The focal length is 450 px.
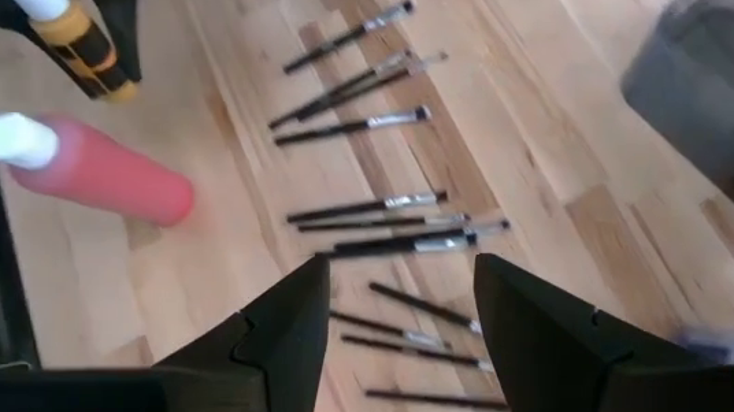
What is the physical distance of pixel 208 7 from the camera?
0.431 meters

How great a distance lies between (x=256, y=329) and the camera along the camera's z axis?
6.8 cm

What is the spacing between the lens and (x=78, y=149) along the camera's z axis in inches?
10.25

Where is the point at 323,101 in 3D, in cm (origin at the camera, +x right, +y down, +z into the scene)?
(-3.8, -9.3, 39.2)

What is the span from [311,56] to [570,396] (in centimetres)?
38.3

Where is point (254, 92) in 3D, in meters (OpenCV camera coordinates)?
(-0.104, -0.105, 0.405)

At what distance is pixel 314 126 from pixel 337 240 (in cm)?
10.3

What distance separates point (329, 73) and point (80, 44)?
19.1 centimetres

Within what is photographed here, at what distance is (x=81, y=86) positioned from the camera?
0.333 metres

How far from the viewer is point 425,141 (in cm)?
37.5

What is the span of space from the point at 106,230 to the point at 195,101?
0.463 ft

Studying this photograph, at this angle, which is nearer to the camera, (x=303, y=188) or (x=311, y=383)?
(x=311, y=383)

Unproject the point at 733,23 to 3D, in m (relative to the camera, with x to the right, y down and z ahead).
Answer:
(0.305, -0.152, 0.361)

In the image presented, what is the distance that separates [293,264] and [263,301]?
29.4 centimetres

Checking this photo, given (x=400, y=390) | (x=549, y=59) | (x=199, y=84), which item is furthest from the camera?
(x=199, y=84)

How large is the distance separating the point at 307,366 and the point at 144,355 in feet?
1.145

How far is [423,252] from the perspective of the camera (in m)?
0.356

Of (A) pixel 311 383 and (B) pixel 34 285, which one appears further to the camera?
(B) pixel 34 285

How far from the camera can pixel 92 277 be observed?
389mm

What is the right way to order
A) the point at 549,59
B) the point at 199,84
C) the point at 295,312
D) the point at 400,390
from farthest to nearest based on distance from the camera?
1. the point at 199,84
2. the point at 549,59
3. the point at 400,390
4. the point at 295,312

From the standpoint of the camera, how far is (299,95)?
398mm

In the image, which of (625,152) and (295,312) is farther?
(625,152)

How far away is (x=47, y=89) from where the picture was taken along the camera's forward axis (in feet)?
1.431
